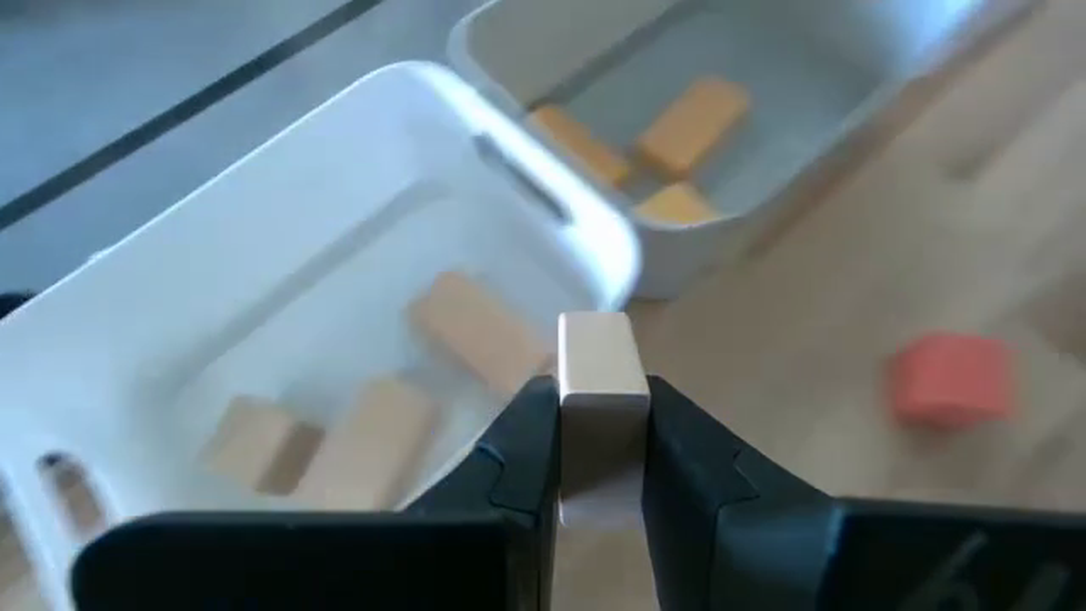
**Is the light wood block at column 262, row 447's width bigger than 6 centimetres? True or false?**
False.

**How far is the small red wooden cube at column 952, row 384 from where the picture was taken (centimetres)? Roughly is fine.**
21 centimetres.

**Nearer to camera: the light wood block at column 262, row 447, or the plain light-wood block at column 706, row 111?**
The light wood block.

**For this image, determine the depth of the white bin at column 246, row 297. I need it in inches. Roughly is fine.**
10 inches.

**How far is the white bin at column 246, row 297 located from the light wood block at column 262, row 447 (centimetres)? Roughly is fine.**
8 centimetres.

